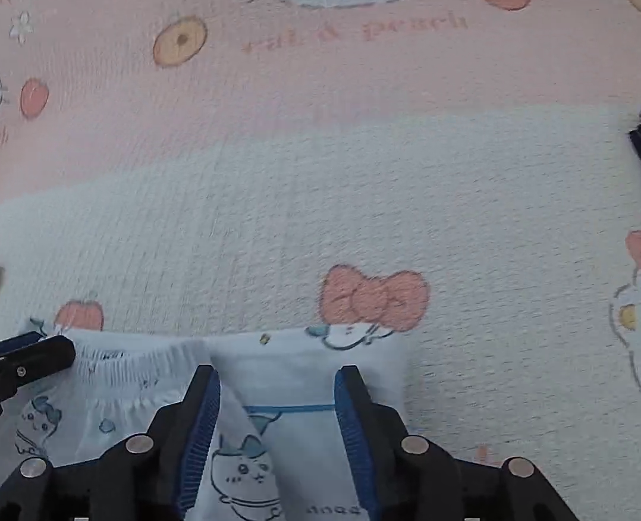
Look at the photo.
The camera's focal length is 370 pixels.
Tell me which of the surface at (x=477, y=161) and the surface at (x=112, y=385) sits nearer to the lens.
The surface at (x=112, y=385)
The surface at (x=508, y=74) — depth? A rough figure will do.
Roughly 24 centimetres
Of the surface at (x=497, y=225) and the surface at (x=200, y=69), which lies nearer to the camera?
The surface at (x=497, y=225)
depth from camera for the surface at (x=373, y=281)
A rough figure will do.
Roughly 18 centimetres
Give me the range from the camera to the surface at (x=313, y=271). A rough figure will do.
Roughly 19 centimetres
